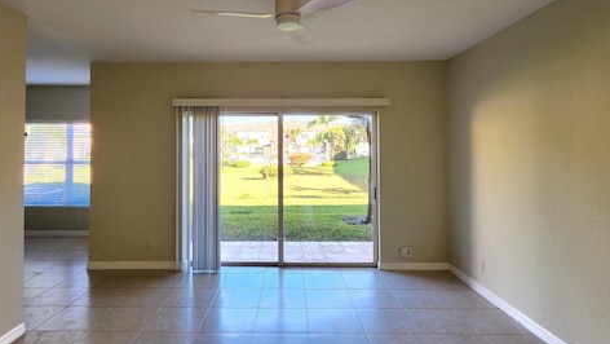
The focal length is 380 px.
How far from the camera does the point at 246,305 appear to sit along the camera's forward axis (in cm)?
350

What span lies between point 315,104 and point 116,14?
2332mm

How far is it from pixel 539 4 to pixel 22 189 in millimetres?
4184

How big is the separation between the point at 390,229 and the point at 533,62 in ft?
7.76

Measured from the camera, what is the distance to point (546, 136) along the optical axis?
2.93 m

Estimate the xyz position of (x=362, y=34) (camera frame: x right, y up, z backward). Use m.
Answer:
(0.52, 1.27, -3.44)

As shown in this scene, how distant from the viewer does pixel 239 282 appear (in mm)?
4107

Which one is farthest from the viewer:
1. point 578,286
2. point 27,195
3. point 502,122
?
point 27,195

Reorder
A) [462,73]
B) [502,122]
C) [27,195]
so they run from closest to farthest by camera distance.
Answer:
[502,122] → [462,73] → [27,195]

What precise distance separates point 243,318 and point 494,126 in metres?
2.84

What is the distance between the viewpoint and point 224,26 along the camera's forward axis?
3130 millimetres

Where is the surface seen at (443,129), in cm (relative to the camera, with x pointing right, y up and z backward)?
(165, 51, -462)

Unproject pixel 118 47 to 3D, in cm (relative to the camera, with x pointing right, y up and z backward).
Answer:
(-193, 129, -370)

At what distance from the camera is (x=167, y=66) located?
4.39 meters

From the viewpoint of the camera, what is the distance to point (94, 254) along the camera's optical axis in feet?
14.5

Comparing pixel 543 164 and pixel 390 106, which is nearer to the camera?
pixel 543 164

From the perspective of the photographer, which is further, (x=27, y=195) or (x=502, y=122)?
(x=27, y=195)

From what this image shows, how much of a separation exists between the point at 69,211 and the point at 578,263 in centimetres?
680

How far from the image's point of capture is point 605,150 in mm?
2413

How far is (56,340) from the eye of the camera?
283cm

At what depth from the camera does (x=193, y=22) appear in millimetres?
3009

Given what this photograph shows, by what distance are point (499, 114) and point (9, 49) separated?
410 cm
